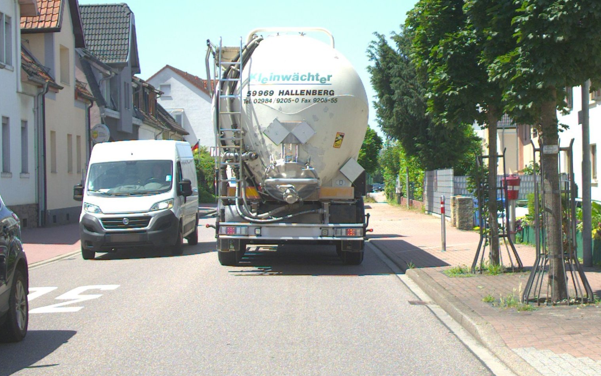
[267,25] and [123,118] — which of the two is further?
[123,118]

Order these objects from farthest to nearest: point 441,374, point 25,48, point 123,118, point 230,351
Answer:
point 123,118 > point 25,48 > point 230,351 > point 441,374

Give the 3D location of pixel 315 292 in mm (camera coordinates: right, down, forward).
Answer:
(192, 1377, 18006)

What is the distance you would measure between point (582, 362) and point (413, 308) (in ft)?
16.6

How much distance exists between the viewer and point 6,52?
1432 inches

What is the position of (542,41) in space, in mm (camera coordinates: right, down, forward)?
(2433, -1463, 13534)

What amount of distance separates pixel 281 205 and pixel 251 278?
1560mm

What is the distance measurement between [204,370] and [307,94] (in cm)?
1048

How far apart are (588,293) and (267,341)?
14.7ft

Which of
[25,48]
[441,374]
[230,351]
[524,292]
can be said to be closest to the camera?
[441,374]

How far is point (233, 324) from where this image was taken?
13.9m

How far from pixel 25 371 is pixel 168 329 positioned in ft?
9.34

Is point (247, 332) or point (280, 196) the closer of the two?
point (247, 332)

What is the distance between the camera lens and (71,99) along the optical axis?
45081mm

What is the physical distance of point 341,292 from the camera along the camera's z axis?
18.0 metres

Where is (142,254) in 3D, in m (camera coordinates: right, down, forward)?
(-3.25, 1.36, 27.93)

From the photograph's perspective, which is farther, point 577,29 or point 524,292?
point 524,292

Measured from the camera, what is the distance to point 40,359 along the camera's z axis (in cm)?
1142

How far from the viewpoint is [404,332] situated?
13.3m

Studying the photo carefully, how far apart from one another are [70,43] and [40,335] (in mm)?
33076

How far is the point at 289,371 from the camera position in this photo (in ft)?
34.5

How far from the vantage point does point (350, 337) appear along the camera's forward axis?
12901 mm

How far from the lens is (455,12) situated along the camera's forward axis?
18957 mm
